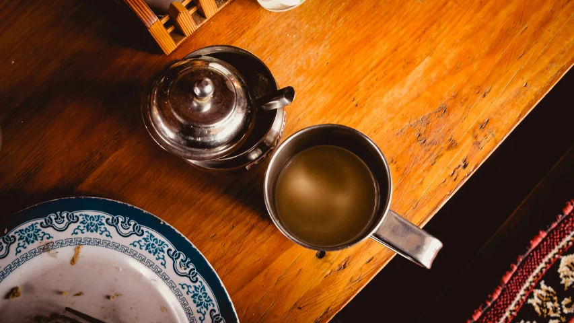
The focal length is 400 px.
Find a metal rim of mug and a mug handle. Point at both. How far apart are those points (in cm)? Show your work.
Metal rim of mug: pixel (364, 233), depth ≈ 24.4 cm
Mug handle: pixel (407, 239), depth ≈ 24.8 cm
Difference in the image plane ≈ 2.8 cm
Depth difference = 24.8 - 24.4 = 0.4 cm
Total distance = √(difference in the image plane² + depth difference²) = √(2.8² + 0.4²) = 2.8 cm
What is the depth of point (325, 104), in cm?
31.4
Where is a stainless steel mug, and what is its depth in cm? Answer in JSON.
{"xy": [382, 178], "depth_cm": 27.1}
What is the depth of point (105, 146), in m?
0.306
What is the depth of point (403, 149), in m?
0.315
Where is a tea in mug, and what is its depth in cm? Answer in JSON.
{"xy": [326, 196], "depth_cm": 30.9}
